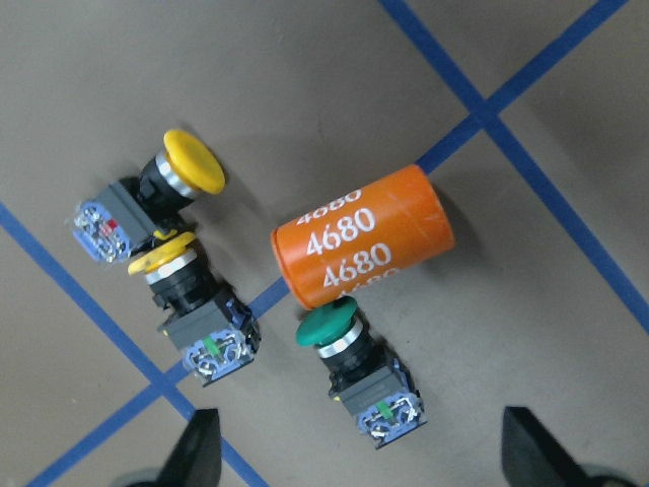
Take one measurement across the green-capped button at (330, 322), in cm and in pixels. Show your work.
Actual size ≈ 3.5 cm
Opposite edges: (296, 337), (355, 312)
Size in the image = √((355 - 296)² + (337 - 312)²) = 64 px
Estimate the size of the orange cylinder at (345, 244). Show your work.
Actual size ≈ 7.9 cm
Opposite edges: (283, 273), (439, 203)
Size in the image = √((439 - 283)² + (273 - 203)²) = 171 px
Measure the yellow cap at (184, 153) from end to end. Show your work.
Actual size ≈ 3.8 cm
Opposite edges: (166, 132), (219, 192)
Size in the image = √((219 - 166)² + (192 - 132)²) = 80 px
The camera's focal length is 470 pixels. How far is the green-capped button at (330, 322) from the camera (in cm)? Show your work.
Distance = focal length · actual size / size in the image = 470 · 3.5 / 64 = 25.7 cm
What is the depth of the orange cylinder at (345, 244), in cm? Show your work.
Distance = focal length · actual size / size in the image = 470 · 7.9 / 171 = 21.7 cm
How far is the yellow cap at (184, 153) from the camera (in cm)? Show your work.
Distance = focal length · actual size / size in the image = 470 · 3.8 / 80 = 22.3 cm
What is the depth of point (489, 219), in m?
0.26
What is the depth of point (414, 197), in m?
0.21
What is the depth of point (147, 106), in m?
0.25
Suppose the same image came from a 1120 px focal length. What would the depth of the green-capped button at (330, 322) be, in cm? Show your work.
Distance = focal length · actual size / size in the image = 1120 · 3.5 / 64 = 61.2 cm
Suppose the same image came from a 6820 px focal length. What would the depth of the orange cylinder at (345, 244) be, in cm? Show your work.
Distance = focal length · actual size / size in the image = 6820 · 7.9 / 171 = 315.1 cm
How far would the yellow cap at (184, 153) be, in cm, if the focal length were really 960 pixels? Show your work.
Distance = focal length · actual size / size in the image = 960 · 3.8 / 80 = 45.6 cm
